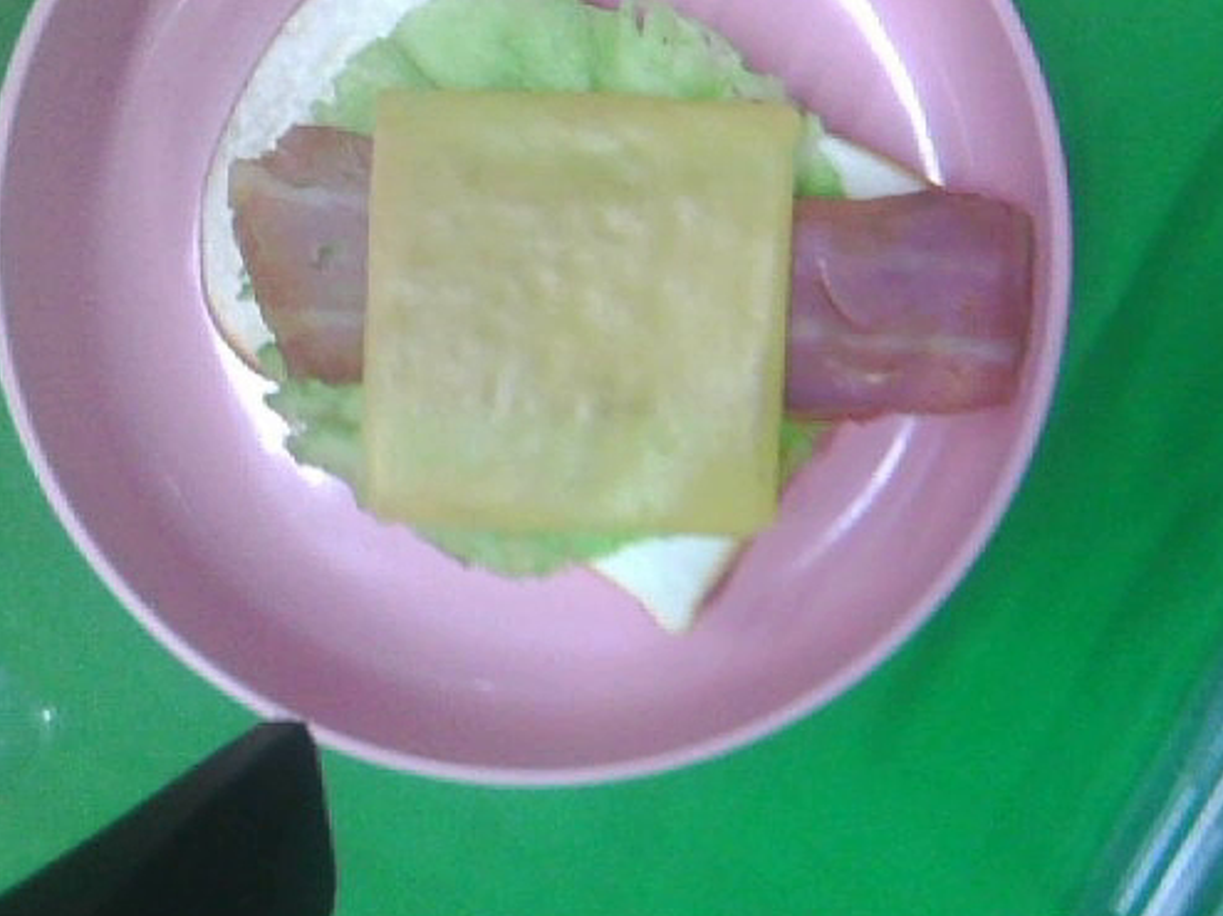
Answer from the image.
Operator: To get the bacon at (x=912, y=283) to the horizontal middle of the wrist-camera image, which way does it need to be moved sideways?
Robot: left
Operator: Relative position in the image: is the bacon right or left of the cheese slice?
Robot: right
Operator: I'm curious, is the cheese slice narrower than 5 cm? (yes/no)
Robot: no
